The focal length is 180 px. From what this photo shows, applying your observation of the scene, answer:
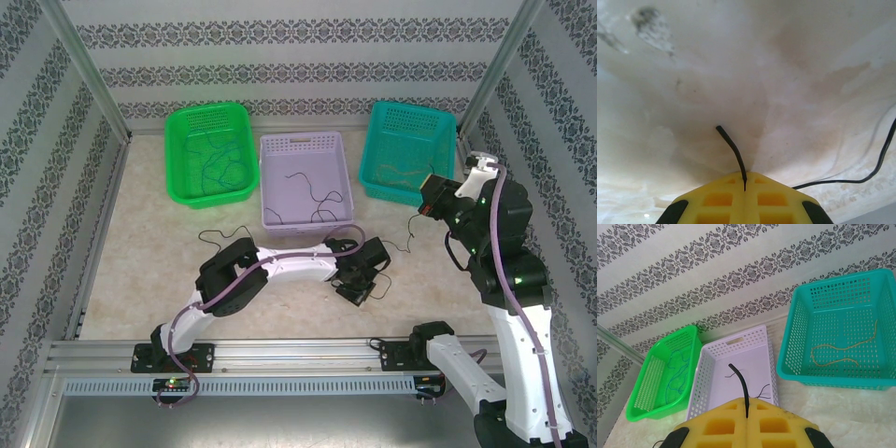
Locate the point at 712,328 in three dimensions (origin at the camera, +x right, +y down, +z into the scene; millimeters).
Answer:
(-150, -41, 810)

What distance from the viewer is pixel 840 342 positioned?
0.53m

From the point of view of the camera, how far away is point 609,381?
83.7 cm

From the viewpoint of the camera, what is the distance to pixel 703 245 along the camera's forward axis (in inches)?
21.85

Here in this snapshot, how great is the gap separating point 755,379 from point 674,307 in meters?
0.43

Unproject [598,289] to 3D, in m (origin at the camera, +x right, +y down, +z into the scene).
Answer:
(-0.565, -0.185, 0.693)

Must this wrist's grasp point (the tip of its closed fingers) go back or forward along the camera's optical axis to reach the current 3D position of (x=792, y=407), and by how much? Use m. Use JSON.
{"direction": "forward", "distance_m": 0.379}

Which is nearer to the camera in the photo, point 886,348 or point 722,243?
point 886,348

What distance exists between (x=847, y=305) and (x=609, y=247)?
0.78 metres

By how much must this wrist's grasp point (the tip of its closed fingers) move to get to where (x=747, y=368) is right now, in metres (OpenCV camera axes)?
(0.001, 0.066, 0.530)

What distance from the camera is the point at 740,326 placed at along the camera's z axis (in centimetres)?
79.1

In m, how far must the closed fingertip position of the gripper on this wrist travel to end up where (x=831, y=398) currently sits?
0.42

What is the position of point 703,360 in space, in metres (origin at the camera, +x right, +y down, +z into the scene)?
(-0.155, 0.079, 0.658)

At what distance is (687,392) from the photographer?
0.55m

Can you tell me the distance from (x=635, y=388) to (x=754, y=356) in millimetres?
462

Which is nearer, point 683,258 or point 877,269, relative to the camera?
point 877,269

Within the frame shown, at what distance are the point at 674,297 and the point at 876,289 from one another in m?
0.67

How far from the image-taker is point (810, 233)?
51.3 cm

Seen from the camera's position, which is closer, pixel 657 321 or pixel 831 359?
pixel 831 359

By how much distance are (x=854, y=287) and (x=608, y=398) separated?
106.4 cm

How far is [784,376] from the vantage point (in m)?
0.42

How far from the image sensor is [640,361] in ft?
3.23

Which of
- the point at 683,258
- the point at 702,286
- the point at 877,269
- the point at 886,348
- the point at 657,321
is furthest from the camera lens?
the point at 657,321

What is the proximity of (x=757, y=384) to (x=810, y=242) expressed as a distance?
17.68 inches

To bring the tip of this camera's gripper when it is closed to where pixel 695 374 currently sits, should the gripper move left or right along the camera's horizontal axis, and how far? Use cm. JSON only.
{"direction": "left", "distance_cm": 16.7}

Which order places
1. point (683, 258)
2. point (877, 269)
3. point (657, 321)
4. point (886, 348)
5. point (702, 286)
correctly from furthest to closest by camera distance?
point (657, 321)
point (702, 286)
point (683, 258)
point (877, 269)
point (886, 348)

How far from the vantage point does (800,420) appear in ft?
0.23
